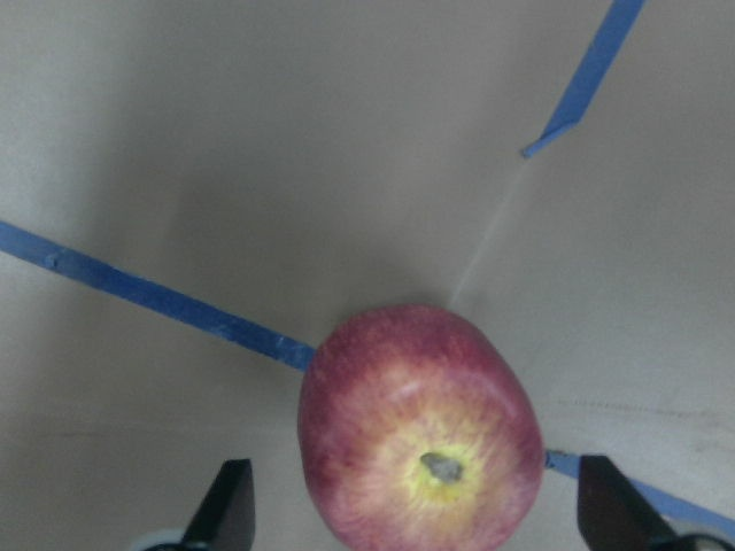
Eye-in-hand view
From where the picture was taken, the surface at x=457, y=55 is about 17.5 centimeters away.
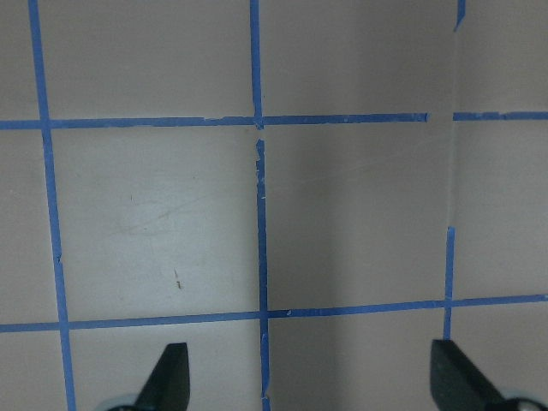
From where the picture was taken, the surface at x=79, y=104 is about 44.4 centimeters away.
